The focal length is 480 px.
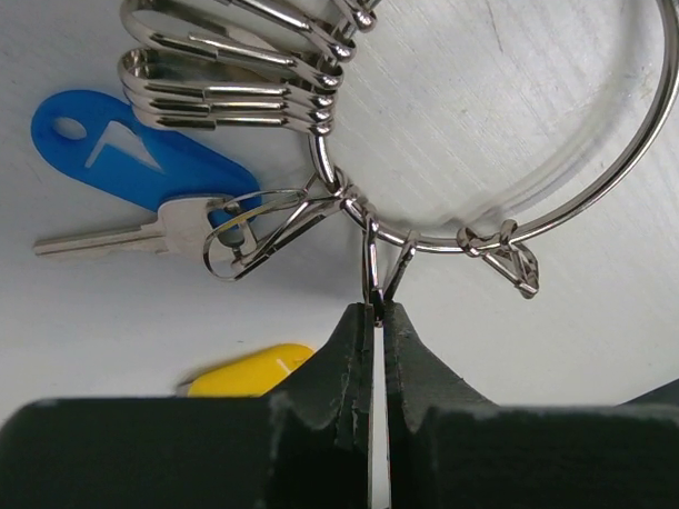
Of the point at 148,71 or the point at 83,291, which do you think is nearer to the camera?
the point at 148,71

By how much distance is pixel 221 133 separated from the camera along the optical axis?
109 mm

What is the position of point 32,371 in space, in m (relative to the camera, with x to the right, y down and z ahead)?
(-0.102, 0.039, 0.170)

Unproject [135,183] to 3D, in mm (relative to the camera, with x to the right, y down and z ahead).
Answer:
(-46, -16, 114)

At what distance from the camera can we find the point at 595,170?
0.134 metres

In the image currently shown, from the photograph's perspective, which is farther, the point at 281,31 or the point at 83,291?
the point at 83,291

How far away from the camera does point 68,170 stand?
0.109m

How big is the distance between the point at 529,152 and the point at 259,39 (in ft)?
0.248

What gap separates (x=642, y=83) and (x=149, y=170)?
0.121m

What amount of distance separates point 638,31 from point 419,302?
4.11 inches

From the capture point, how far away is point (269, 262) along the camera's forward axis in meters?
0.145

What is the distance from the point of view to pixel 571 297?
0.603 feet

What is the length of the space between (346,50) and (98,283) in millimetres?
98

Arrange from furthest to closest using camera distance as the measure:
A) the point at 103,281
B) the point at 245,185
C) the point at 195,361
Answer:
the point at 195,361 > the point at 103,281 > the point at 245,185

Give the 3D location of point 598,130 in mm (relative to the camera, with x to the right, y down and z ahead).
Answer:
(70, -33, 123)

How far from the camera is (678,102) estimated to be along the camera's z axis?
0.393 feet

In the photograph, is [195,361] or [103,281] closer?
[103,281]

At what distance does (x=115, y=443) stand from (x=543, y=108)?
4.60 inches

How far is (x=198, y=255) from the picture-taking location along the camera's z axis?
0.130 meters

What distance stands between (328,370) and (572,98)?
0.089 meters

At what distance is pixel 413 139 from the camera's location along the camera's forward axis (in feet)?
0.390

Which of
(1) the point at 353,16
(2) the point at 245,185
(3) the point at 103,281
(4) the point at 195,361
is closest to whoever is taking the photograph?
(1) the point at 353,16

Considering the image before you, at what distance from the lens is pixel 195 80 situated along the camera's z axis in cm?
9.7
